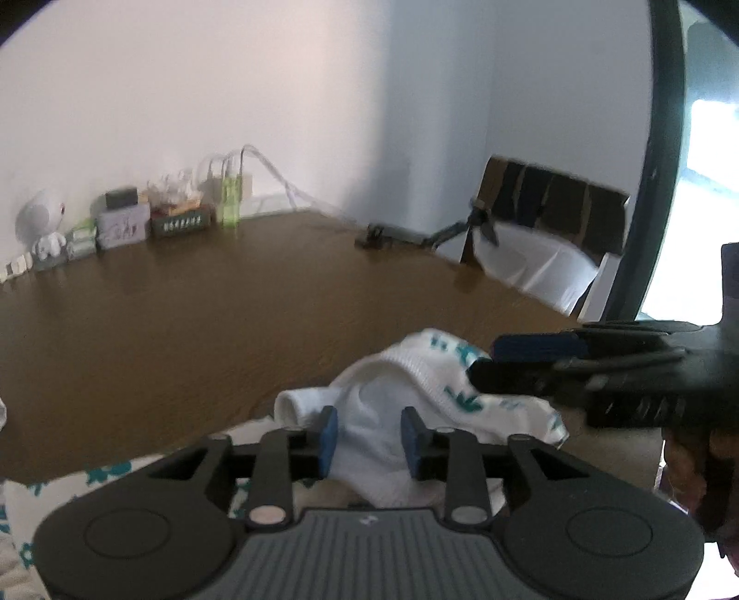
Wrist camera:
Q1. is the spot at pixel column 260, row 394 closer than 40 cm to the camera
A1. yes

Q2. If I'm looking through this camera, how far away is the black folding stand? Measure in centimetres.
A2. 52.9 cm

Q3. Camera distance of the spot at pixel column 520, row 92? Measure in centimetres.
A3. 81.6 cm

Q4. Locate the brown table with one point.
A4. column 184, row 314

Q5. Point to the green bottle, then give the depth in centimetres.
A5. column 229, row 200, 55.0 cm

